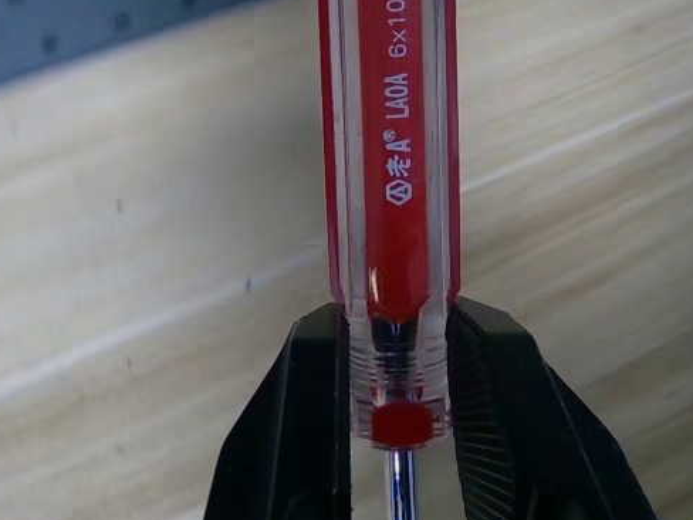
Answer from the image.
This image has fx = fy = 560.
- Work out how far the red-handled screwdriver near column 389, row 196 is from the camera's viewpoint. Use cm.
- 8.7 cm
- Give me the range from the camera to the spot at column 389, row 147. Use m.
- 0.085 m
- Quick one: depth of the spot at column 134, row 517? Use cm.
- 14.3 cm
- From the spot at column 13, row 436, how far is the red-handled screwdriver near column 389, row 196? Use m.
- 0.123 m
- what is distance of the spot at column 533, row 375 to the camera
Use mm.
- 72 mm
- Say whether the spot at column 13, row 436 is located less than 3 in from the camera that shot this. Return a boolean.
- false
